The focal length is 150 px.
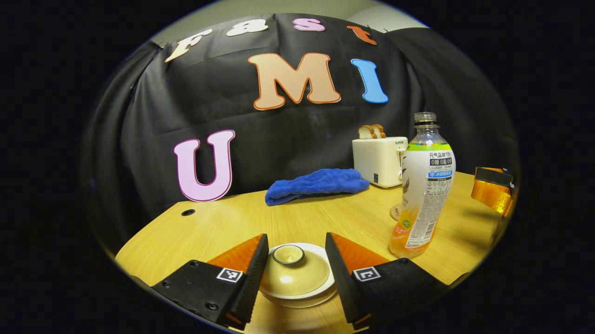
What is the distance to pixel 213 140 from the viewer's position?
51.8cm

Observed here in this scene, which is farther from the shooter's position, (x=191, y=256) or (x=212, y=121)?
(x=212, y=121)

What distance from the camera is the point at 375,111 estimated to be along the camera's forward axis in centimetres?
57.3

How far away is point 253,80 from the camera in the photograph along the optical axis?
496 millimetres

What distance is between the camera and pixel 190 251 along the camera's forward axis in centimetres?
19.2

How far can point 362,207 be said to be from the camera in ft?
1.045

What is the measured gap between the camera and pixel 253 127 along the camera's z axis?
544 mm

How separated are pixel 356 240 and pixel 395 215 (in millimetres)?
113

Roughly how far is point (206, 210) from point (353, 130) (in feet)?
2.197

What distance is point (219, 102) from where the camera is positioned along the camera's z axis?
1.617 ft

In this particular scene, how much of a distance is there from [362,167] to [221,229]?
1.610 ft

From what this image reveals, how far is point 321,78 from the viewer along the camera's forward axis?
20.70 inches

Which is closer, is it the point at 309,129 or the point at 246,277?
the point at 246,277

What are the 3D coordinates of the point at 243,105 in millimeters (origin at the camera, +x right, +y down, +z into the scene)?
(-215, -293, 516)

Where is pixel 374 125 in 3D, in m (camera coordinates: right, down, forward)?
(0.270, -0.179, 0.448)

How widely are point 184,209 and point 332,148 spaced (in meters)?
0.658

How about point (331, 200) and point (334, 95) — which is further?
point (334, 95)
